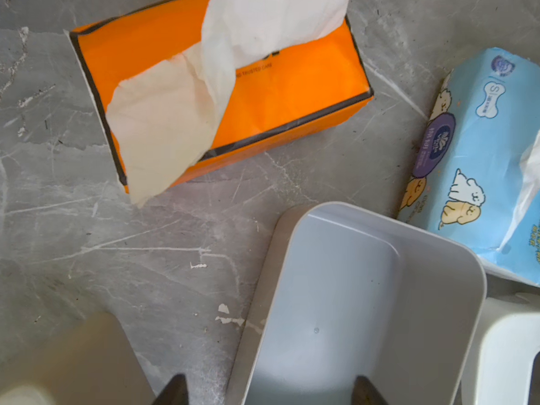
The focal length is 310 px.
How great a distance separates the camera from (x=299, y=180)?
255mm

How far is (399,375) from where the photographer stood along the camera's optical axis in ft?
0.742

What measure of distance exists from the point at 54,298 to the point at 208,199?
140mm

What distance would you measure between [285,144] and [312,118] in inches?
3.03

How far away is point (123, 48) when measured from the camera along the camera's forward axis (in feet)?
0.530

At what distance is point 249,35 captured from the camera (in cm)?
12.5

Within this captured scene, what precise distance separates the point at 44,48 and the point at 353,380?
351mm

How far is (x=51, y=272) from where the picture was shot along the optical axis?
0.762 feet

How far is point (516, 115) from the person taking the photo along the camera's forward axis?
0.216 meters

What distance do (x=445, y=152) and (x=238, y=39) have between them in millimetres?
171

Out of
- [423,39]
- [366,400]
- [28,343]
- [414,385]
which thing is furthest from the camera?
[423,39]

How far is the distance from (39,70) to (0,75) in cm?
2.8

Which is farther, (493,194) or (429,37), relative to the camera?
(429,37)

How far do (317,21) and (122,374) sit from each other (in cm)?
24.0

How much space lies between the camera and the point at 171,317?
24.2 cm

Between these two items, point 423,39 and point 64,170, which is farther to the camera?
point 423,39

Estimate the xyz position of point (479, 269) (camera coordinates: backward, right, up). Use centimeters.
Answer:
(-18.3, 12.6, -3.8)

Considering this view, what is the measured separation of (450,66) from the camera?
0.889 ft

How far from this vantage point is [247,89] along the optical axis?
0.167 metres

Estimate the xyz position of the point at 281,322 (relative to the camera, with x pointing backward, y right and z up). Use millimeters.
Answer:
(-251, 10, -94)

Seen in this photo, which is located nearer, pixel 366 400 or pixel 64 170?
pixel 366 400

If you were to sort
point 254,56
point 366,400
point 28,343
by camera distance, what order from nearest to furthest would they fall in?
point 366,400 < point 254,56 < point 28,343

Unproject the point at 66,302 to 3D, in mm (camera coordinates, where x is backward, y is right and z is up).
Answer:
(-233, -160, -74)
